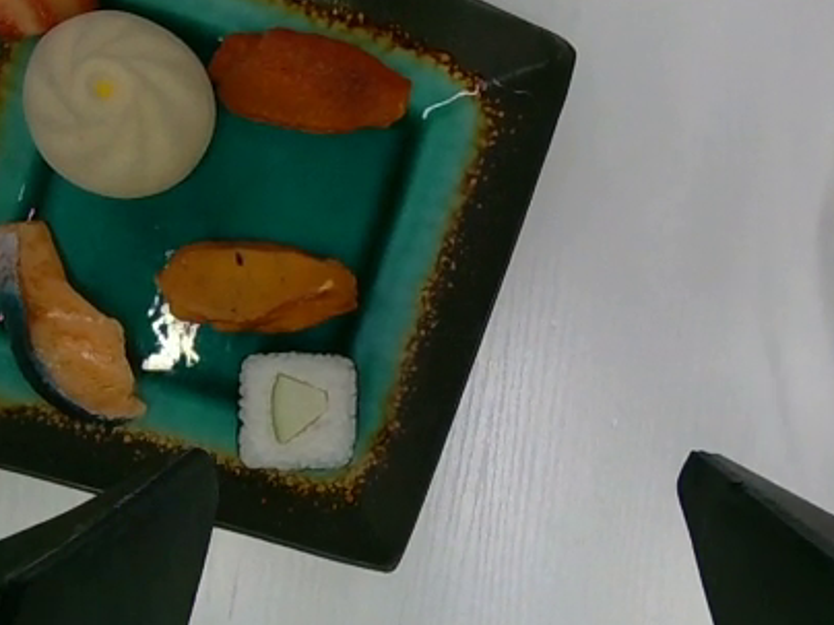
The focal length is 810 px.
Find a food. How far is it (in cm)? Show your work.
Position in the image: (302, 81)
Edges: (212, 63), (406, 102)
Apparent size = √((406 − 212)² + (102 − 63)²) = 198 px
Actual size ≈ 6.7 cm
Depth = focal length × actual size ÷ apparent size = 810 × 6.7 ÷ 198 = 27.4 cm
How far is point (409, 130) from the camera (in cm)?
29.1
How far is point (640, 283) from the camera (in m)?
0.323
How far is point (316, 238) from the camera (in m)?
0.293
